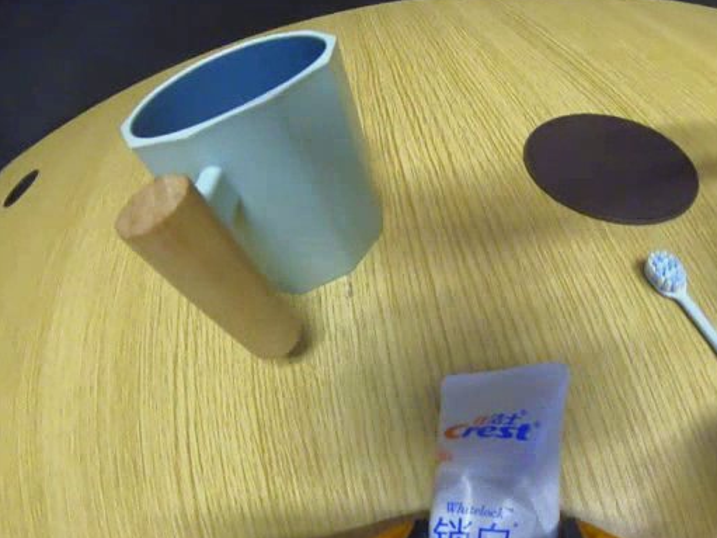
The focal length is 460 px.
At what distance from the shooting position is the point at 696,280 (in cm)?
15.6

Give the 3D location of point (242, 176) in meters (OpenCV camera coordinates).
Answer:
(-0.039, -0.035, 0.140)

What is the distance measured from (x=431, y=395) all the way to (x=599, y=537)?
0.274 feet

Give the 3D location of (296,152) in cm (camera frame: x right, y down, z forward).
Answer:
(-2.2, -4.3, 14.3)

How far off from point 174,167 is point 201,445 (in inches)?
4.89

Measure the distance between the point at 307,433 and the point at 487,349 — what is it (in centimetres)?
7.9

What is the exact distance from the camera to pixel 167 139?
12.2 cm

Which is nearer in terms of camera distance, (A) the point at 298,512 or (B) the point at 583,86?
(A) the point at 298,512

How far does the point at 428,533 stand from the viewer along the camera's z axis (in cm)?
11.2

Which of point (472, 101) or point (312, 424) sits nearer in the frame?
point (312, 424)

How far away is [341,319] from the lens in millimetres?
188

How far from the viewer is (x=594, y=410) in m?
0.137

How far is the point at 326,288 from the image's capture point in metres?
0.199

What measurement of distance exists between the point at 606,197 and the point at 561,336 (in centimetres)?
8.9

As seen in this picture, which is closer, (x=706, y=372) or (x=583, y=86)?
(x=706, y=372)

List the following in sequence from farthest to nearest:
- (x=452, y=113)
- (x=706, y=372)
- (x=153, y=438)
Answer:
(x=452, y=113) → (x=153, y=438) → (x=706, y=372)

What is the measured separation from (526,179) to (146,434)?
0.230 metres

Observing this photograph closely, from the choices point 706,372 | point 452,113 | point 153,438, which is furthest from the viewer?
point 452,113

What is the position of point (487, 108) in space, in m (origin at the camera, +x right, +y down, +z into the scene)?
(0.071, -0.117, 0.258)

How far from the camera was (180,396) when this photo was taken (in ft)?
0.619

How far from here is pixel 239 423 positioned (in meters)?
0.173

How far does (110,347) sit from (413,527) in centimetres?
19.4

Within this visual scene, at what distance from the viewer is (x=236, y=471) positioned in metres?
0.161
